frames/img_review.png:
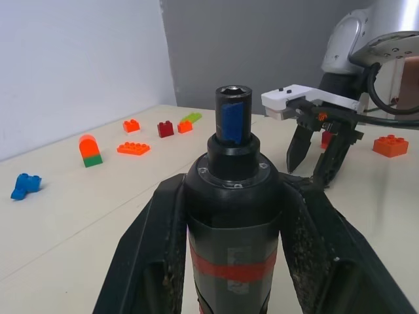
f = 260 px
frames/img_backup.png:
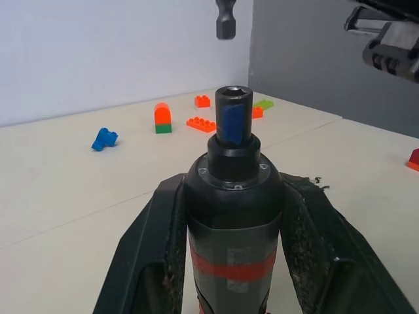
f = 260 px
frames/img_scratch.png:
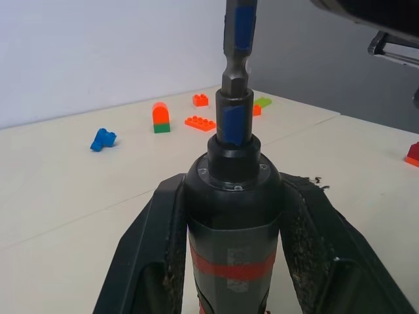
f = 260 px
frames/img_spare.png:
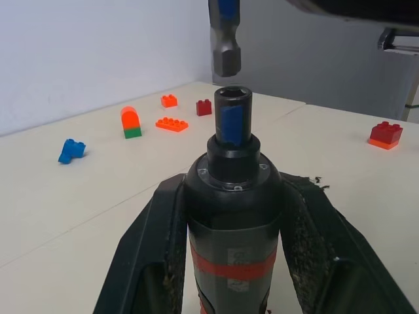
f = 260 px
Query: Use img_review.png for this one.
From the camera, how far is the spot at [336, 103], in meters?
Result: 0.269 m
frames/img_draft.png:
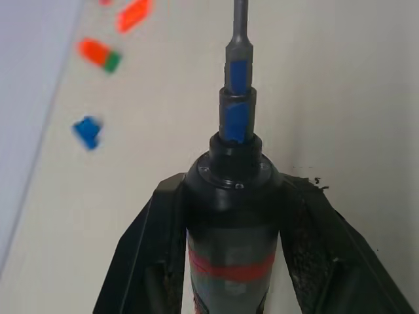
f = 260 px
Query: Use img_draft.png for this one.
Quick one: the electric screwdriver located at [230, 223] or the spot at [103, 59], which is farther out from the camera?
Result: the spot at [103, 59]
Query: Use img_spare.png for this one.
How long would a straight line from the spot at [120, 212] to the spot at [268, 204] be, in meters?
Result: 0.255 m
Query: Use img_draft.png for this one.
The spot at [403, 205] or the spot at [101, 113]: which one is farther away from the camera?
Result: the spot at [101, 113]
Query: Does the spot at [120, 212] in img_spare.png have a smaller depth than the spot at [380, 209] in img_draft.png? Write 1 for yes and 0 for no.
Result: 0
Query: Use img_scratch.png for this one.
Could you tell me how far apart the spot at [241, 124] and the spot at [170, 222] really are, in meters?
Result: 0.033 m
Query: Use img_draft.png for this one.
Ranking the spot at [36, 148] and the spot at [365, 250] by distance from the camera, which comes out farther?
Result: the spot at [36, 148]
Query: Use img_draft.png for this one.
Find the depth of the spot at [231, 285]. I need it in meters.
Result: 0.088 m
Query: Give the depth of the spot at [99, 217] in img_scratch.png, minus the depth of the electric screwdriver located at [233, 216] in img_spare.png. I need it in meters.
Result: 0.208 m
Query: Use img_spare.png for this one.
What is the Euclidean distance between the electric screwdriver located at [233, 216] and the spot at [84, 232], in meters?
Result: 0.246 m
